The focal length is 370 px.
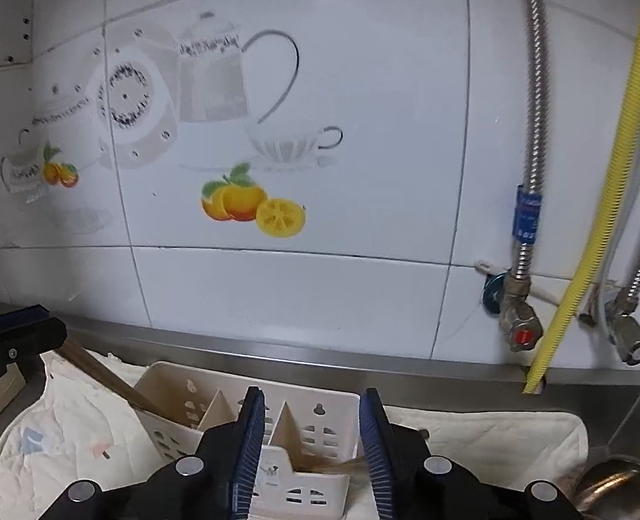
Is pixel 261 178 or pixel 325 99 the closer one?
pixel 325 99

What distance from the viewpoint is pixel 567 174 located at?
0.848 feet

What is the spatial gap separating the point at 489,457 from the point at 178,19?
0.546 metres

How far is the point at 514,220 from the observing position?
26.8cm

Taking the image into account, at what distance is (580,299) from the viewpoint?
301 mm

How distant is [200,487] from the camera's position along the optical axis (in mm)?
64

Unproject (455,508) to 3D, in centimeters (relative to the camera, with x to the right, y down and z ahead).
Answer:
(2.9, 5.0, 5.8)

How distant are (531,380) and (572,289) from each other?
0.110 metres

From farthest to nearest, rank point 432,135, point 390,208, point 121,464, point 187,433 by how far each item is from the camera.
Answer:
point 121,464 → point 390,208 → point 432,135 → point 187,433

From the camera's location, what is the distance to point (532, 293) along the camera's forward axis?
313mm

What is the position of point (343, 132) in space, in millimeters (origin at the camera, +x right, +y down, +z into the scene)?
(19, -105, 286)

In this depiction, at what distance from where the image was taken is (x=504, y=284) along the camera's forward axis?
28.8 cm

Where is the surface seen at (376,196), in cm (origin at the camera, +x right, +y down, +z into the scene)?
(4.8, -5.5, 30.5)

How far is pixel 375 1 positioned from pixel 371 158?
13.6cm

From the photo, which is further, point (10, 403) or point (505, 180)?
point (10, 403)

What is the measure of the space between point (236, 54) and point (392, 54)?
0.417 feet

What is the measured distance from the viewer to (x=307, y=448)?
0.314 meters

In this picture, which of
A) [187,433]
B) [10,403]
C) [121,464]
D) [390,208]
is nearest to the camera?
[187,433]

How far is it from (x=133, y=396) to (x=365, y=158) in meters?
0.274

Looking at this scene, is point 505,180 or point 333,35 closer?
point 333,35

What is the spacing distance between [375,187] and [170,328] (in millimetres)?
289

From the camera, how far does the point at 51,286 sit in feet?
1.384

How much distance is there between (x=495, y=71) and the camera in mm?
240
